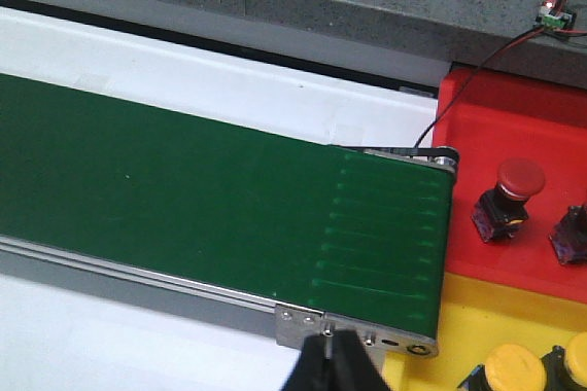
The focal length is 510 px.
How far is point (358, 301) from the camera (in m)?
0.348
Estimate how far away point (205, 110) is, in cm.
53.2
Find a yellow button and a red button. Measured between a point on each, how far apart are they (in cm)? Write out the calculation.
Yellow button: at (516, 376), depth ≈ 31.8 cm
Red button: at (520, 177), depth ≈ 40.7 cm
Offset across the image ≈ 13.9 cm
Depth offset = 40.7 - 31.8 = 8.9 cm
Total distance = √(offset across the image² + depth offset²) = √(13.9² + 8.9²) = 16.5 cm
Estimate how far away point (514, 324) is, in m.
0.421
